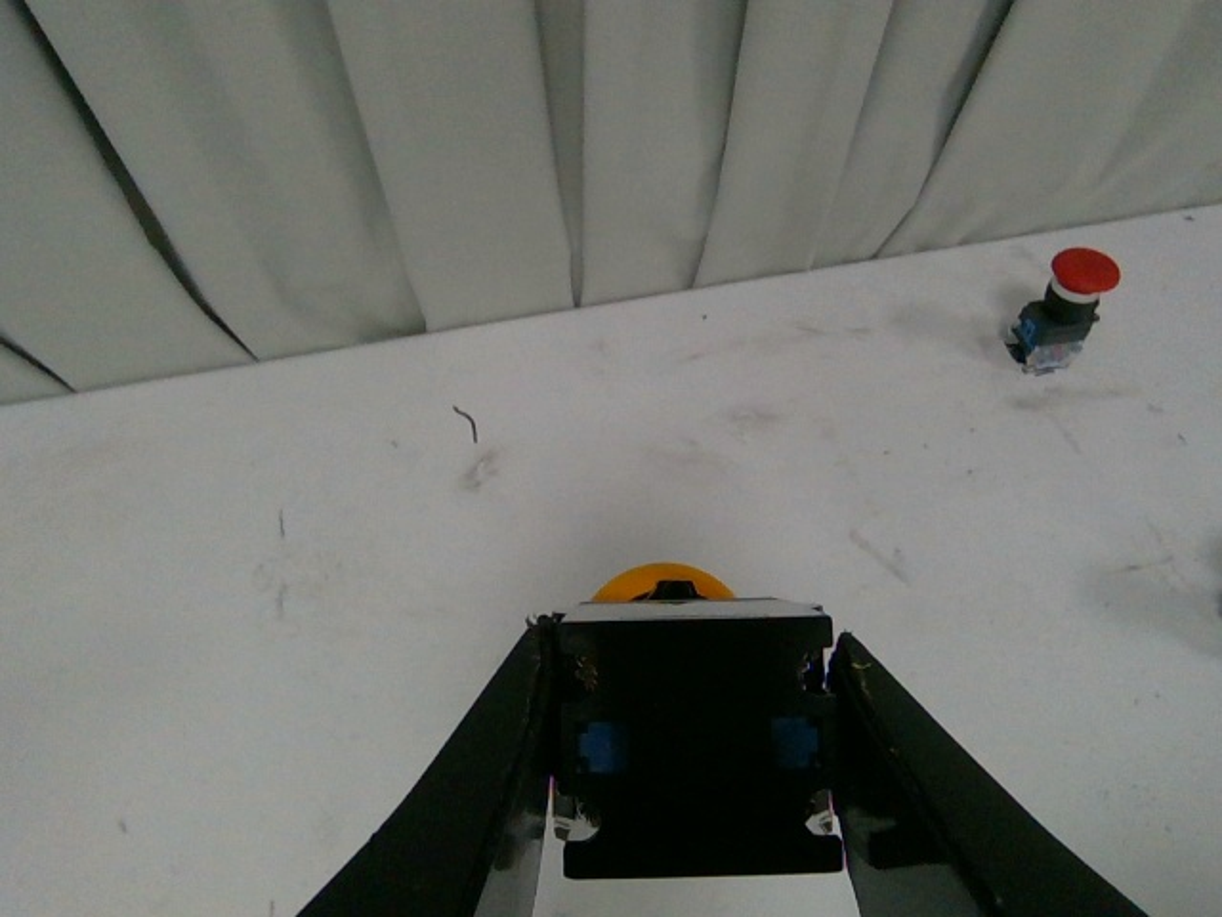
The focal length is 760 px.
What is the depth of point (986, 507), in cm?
44.3
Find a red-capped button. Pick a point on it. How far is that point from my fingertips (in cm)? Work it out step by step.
Where the fingertips would meet: at (679, 629), depth ≈ 10.2 cm
Red-capped button: at (1083, 272), depth ≈ 44.7 cm
Forward = object depth - fingertip depth = 44.7 - 10.2 = 34.5 cm
Right of the fingertips ≈ 27.0 cm
Down from the fingertips ≈ -13.8 cm
Total distance = √(forward² + right² + down²) = √(34.5² + 27.0² + (-13.8)²) = 45.9 cm
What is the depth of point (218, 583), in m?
0.429
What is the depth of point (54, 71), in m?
0.339
